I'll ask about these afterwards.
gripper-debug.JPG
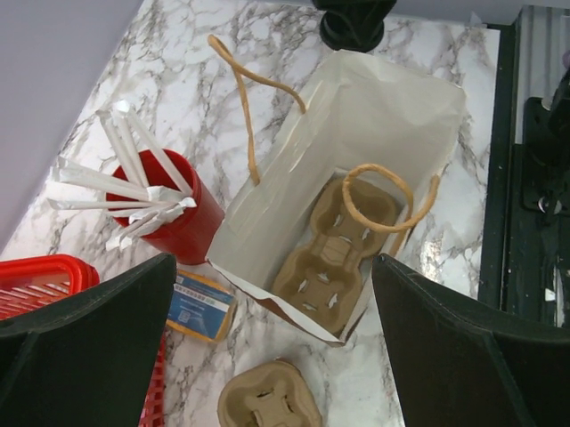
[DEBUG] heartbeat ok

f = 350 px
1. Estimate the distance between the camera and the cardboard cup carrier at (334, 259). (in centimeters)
45.8cm
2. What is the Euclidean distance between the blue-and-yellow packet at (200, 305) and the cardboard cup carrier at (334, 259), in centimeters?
18.7cm
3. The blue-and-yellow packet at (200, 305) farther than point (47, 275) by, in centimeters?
17.5cm
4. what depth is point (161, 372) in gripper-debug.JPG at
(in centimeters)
44.6cm
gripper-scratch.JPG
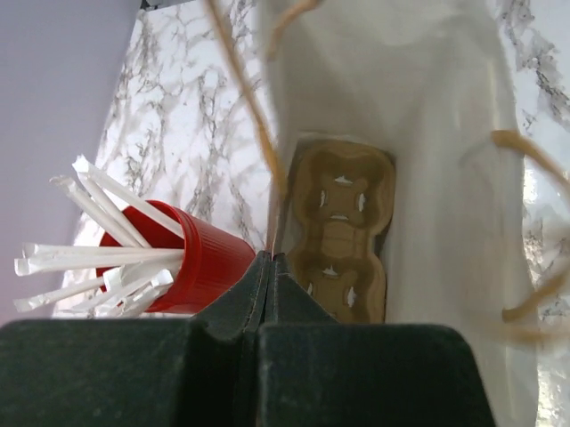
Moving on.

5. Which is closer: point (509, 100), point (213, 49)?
point (509, 100)
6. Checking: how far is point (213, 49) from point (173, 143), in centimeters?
17.8cm
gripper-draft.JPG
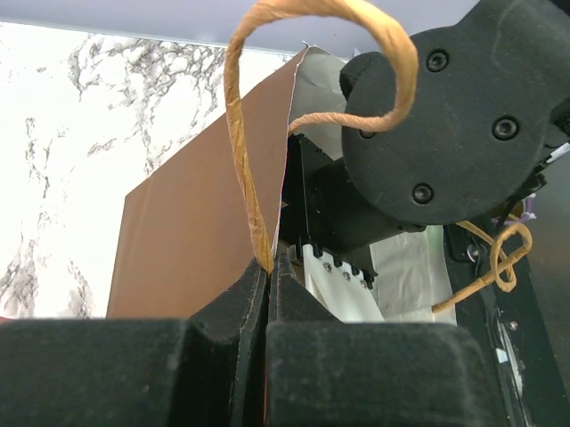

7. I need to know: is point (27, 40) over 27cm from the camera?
yes
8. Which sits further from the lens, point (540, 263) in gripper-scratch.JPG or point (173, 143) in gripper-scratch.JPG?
point (173, 143) in gripper-scratch.JPG
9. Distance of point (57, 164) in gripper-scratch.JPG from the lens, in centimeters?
55.6cm
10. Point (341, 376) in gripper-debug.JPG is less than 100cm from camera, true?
yes
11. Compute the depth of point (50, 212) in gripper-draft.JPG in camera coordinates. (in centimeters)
41.0cm
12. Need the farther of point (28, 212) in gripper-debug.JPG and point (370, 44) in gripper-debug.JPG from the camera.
point (28, 212) in gripper-debug.JPG
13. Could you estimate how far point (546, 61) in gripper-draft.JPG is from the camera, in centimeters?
8.6cm
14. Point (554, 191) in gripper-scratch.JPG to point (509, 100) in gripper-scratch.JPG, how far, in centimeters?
11.6cm
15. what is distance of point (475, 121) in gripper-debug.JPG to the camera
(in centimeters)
56.2cm
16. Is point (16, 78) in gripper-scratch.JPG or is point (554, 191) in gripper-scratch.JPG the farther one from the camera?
point (16, 78) in gripper-scratch.JPG
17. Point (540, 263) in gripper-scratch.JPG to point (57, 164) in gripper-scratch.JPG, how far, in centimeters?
66.9cm
